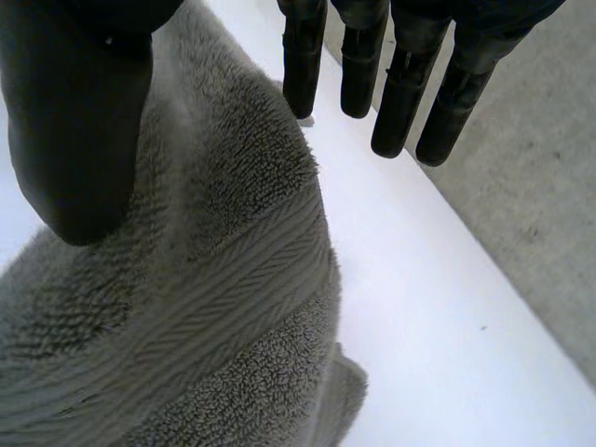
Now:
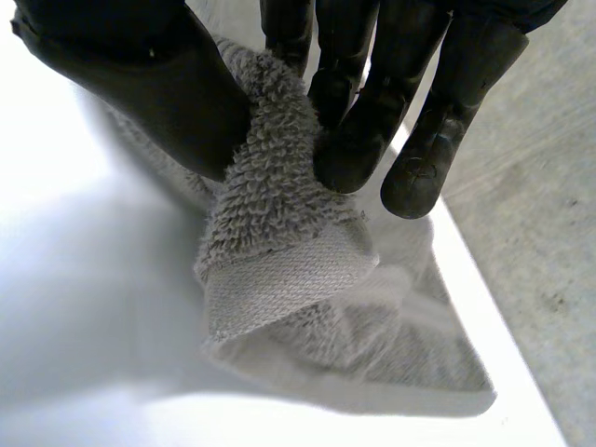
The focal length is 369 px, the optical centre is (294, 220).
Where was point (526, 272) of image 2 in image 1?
[502, 213]
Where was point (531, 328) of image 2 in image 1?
[515, 260]
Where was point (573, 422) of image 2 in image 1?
[562, 329]
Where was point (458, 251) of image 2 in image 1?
[440, 210]
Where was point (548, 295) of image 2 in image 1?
[525, 229]
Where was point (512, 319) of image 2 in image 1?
[499, 257]
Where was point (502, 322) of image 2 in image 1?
[490, 261]
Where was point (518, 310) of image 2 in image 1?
[502, 248]
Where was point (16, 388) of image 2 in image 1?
out of view
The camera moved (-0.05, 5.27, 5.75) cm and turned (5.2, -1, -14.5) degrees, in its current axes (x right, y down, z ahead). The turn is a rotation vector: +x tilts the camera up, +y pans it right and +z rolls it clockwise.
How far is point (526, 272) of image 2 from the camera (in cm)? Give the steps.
Same point in image 1: (502, 213)
Lens distortion: small
With the camera's turn undone = (502, 213) rotated by (-5.2, 1, 14.5) degrees = (503, 300)
Parallax in y = 300 - 272 = 28 px
Pixels from centre = 300 - 220 = 80 px
Depth = (focal length * move down - pixels from centre * move ahead) / parallax = (369 * 5.27 - 80 * 5.75) / 28 = (1944.63 - 460) / 28 = 1484.63 / 28 = 53.0 cm
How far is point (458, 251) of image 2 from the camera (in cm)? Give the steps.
Same point in image 1: (440, 210)
Lens distortion: small
With the camera's turn undone = (440, 210) rotated by (-5.2, 1, 14.5) degrees = (442, 281)
Parallax in y = 281 - 251 = 30 px
Pixels from centre = 281 - 220 = 61 px
Depth = (focal length * move down - pixels from centre * move ahead) / parallax = (369 * 5.27 - 61 * 5.75) / 30 = (1944.63 - 350.75) / 30 = 1593.88 / 30 = 53.1 cm
